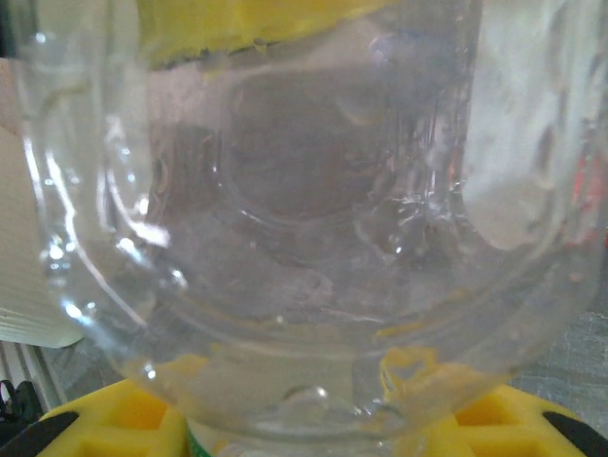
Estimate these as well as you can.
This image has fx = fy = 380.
Prompt: The point at (416, 440) or the point at (40, 279), farther from camera? Format: JSON
Response: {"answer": "point at (40, 279)"}

Prompt: Is the point at (117, 411) in front of the point at (10, 170), as seen from the camera? Format: JSON
Response: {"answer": true}

Prompt: Could you tell me how far apart the point at (10, 170) and the point at (416, 440) really are, in meters? Format: JSON
Response: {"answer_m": 0.495}

Prompt: Which is more close to camera, the point at (135, 423) or the point at (579, 292)? Format: JSON
Response: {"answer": "point at (135, 423)"}

Prompt: How distant is the point at (579, 292) from the point at (40, 279), in meters? Format: JSON
Response: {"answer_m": 0.517}

